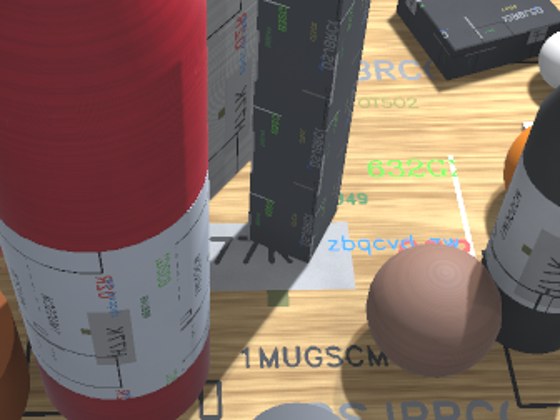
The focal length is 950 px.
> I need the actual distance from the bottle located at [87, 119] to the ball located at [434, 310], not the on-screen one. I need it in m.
roughly 0.218 meters
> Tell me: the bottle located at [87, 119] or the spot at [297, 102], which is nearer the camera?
the bottle located at [87, 119]
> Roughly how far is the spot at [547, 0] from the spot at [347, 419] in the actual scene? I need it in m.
roughly 0.327 meters
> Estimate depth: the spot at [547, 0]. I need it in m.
roughly 0.641 meters
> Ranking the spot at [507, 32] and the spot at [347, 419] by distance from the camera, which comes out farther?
the spot at [507, 32]
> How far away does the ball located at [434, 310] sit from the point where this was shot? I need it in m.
roughly 0.446 meters
